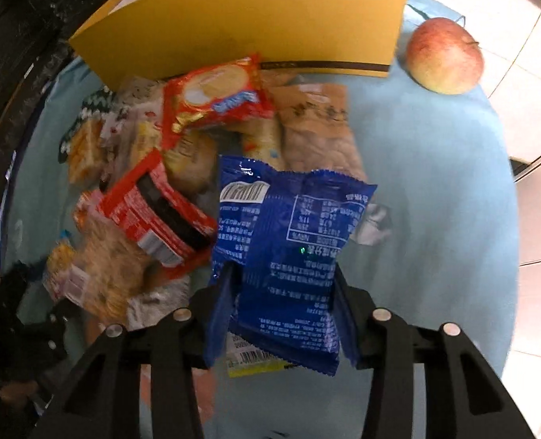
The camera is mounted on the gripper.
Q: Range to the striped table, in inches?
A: not in the image
Q: Give a pixel on a red apple, and its distance along the optical axis in inches.
A: (x=444, y=55), 4.9 in
Q: What's the distance from my viewpoint to the yellow cardboard box located at (x=247, y=17), in inches?
A: 5.6
Q: How far into the scene is the red cracker pack located at (x=215, y=96), counting from the camera, in inches?
A: 5.4
